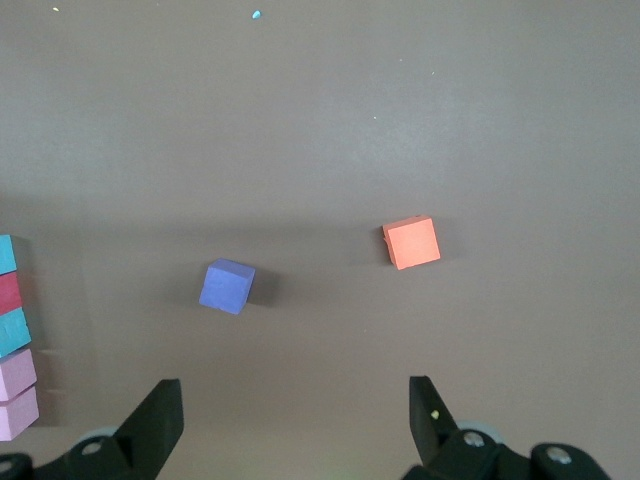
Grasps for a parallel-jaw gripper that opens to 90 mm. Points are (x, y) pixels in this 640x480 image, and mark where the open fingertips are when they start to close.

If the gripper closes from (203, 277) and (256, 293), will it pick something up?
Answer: Yes

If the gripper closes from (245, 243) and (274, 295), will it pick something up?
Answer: No

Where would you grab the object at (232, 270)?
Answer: [[203, 276], [256, 293]]

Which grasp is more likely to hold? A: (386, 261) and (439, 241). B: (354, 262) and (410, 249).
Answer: A

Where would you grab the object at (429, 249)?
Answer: [[382, 248], [437, 233]]

